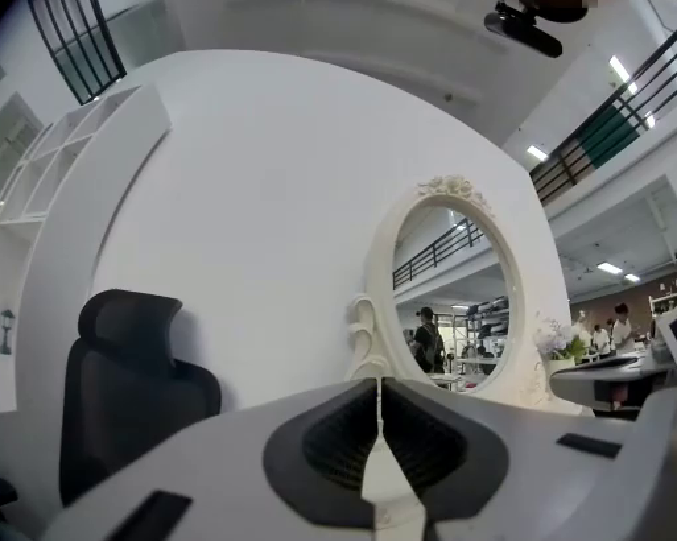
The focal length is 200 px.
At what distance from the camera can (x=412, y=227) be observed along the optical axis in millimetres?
529

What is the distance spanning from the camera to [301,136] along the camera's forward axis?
67.0 cm

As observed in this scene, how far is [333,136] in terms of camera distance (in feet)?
2.225

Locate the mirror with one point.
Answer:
[450, 292]

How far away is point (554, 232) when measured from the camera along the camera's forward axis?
169.8 centimetres

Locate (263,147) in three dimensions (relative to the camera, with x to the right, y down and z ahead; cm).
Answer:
(-27.5, -43.2, 64.6)

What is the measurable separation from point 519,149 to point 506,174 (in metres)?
4.409

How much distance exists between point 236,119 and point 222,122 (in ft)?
0.202

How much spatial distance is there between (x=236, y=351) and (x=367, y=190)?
0.574 meters

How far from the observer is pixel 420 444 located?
62mm

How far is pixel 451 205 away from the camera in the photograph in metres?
0.566

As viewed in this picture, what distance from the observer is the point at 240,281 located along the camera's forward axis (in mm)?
496

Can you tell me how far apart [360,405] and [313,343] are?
1.289 ft

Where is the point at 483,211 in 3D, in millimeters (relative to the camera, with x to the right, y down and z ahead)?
(469, -204, 538)

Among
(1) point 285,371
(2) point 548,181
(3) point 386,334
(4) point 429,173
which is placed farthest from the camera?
(2) point 548,181

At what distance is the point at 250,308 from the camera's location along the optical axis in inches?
18.78

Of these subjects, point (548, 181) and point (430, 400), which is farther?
point (548, 181)

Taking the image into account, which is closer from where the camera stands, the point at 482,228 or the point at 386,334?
the point at 386,334
